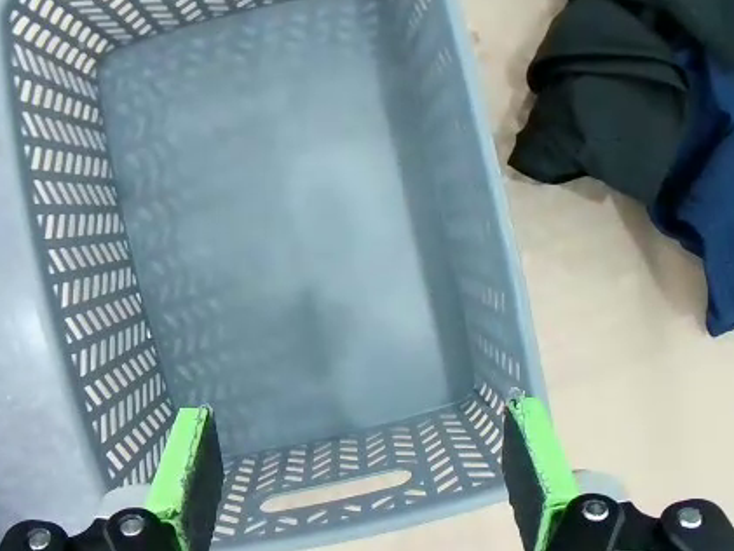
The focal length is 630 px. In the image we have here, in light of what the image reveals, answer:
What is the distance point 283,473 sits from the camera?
36.4 cm

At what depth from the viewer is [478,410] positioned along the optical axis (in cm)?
38.6

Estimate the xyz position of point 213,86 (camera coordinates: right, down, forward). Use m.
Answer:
(-0.098, -0.119, 0.380)

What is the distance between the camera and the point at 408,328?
399 millimetres

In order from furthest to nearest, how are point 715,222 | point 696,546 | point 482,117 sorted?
point 715,222 → point 482,117 → point 696,546

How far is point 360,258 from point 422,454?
4.97 inches

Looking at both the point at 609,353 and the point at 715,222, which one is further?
the point at 609,353

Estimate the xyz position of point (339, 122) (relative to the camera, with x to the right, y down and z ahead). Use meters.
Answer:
(-0.018, -0.095, 0.384)

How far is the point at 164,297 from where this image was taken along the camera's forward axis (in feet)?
1.289

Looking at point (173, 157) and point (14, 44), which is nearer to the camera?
point (14, 44)

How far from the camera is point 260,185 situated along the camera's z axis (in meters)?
0.387

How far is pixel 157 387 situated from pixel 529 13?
34.3 centimetres

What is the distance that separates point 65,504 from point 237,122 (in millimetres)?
1293

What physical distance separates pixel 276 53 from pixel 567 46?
17.9 centimetres

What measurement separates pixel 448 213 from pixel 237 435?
19.8 centimetres

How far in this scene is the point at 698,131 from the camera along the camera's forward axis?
0.346 meters

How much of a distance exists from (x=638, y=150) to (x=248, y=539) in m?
0.291

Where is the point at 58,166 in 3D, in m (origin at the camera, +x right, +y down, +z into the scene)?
(-0.166, -0.057, 0.308)

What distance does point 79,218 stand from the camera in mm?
323

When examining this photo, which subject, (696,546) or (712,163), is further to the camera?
(712,163)

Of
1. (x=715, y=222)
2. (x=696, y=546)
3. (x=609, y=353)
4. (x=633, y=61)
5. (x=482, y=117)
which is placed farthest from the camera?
(x=609, y=353)

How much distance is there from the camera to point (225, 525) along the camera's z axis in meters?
0.312

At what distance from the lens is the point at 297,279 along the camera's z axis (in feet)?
1.292
